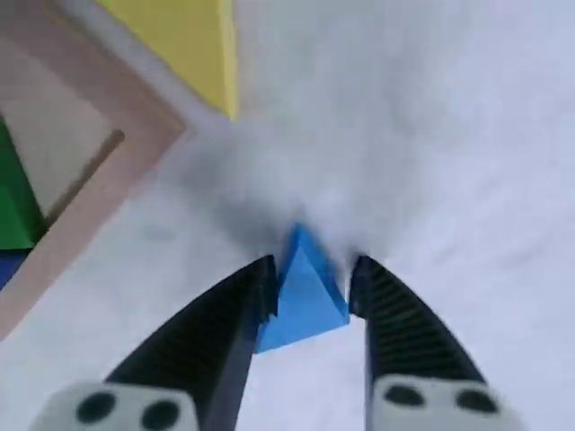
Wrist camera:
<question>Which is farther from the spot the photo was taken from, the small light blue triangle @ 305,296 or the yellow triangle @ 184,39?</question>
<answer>The small light blue triangle is more distant.</answer>
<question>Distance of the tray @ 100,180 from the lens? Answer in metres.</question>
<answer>The camera is 0.107 metres from the tray @ 100,180.</answer>
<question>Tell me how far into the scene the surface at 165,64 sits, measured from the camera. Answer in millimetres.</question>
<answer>It's roughly 101 millimetres from the lens.</answer>
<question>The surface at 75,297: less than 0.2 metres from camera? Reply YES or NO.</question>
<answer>YES</answer>
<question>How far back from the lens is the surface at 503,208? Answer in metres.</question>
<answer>Depth: 0.114 metres.</answer>
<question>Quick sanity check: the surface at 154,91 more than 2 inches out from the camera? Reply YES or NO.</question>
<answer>YES</answer>
